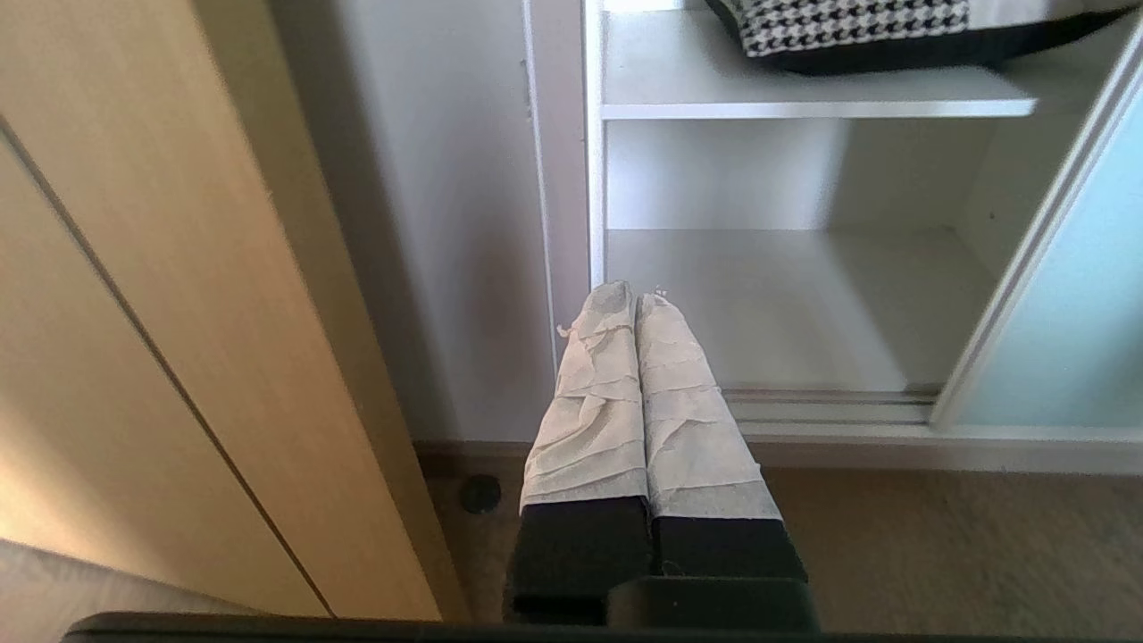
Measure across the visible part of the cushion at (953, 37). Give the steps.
True span ≈ 37.4 cm
Edges: (735, 37), (1080, 37)
Span in pixels = 1080 − 735 = 345 px
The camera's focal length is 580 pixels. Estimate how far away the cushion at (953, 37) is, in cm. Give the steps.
Distance from the camera = focal length × true span / span in pixels = 580 × 37.4 / 345 = 62.9 cm
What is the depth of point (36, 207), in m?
0.340
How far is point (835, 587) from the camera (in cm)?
77.3
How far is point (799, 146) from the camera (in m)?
1.150
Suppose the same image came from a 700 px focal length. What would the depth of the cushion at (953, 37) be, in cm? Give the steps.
Distance from the camera = focal length × true span / span in pixels = 700 × 37.4 / 345 = 75.9 cm
